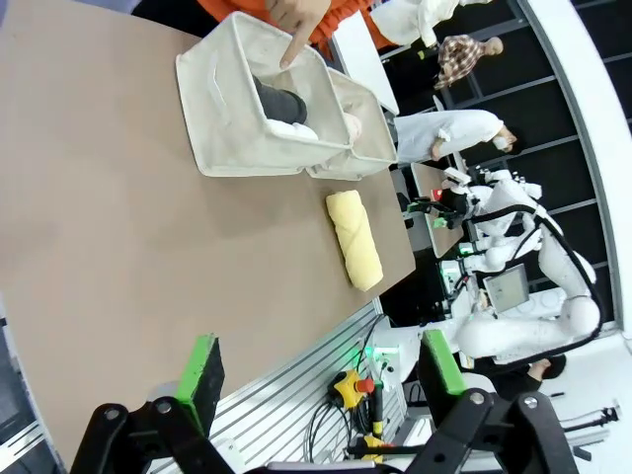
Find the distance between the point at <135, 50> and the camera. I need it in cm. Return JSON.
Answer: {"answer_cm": 43.9}
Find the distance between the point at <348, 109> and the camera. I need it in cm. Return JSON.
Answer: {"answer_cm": 95.7}
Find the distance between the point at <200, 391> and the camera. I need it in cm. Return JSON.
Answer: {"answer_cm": 12.3}
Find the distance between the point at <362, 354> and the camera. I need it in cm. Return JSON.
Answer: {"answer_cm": 106.4}
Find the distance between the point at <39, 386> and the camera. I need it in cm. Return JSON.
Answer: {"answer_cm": 25.5}
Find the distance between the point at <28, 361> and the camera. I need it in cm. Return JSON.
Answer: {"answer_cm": 25.2}
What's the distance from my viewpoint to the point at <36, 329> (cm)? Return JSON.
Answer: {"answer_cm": 26.9}
